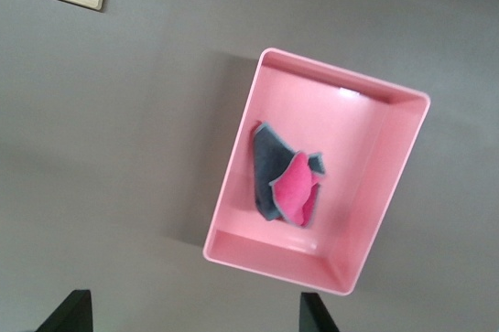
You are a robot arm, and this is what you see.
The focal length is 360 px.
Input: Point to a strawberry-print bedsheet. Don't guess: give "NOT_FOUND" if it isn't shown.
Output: NOT_FOUND
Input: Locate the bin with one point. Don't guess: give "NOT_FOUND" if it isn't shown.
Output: [404, 161]
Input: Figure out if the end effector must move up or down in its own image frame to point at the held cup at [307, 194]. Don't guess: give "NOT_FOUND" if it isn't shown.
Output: NOT_FOUND
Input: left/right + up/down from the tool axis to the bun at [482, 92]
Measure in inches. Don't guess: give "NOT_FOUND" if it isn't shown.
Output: NOT_FOUND
